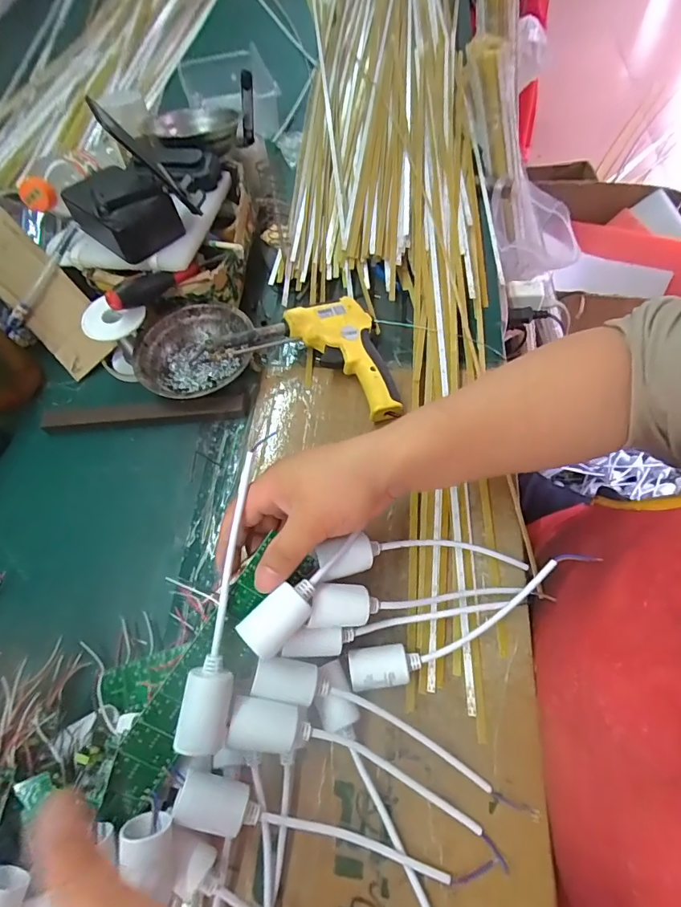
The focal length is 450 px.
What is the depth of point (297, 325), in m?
0.454
